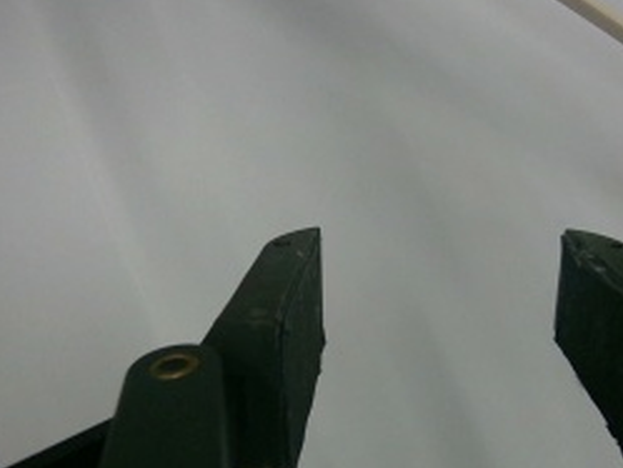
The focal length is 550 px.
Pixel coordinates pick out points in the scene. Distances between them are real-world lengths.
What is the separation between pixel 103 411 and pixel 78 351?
23 mm

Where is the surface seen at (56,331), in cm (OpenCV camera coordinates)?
(-8.8, 3.4, 20.6)

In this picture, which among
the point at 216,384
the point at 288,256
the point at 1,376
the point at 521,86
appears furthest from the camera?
the point at 521,86

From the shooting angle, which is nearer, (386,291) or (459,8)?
(386,291)

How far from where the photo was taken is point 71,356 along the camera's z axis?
20.4 centimetres

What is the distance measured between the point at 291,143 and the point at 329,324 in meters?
0.074

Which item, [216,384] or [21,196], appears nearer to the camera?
[216,384]

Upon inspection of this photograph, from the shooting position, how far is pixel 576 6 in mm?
249

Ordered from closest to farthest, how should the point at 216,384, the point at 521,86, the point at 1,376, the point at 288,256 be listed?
the point at 216,384
the point at 288,256
the point at 1,376
the point at 521,86

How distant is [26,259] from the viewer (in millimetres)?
211

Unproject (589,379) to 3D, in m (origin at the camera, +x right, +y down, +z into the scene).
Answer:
(0.046, 0.024, 0.083)

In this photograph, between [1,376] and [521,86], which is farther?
[521,86]

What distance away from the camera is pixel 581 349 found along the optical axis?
0.086m

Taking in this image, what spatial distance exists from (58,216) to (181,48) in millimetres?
81

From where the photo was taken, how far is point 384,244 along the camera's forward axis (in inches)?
8.57

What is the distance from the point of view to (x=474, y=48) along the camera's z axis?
0.240 metres

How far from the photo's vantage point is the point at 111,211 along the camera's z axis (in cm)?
21.6

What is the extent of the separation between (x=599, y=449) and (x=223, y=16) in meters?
0.236

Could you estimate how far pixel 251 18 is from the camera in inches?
9.32

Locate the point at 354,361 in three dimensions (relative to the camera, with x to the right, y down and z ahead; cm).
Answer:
(1.7, 4.9, 20.7)

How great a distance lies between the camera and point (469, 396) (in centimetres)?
20.6

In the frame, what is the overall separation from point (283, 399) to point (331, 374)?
135mm

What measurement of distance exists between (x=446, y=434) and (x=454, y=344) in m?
0.034
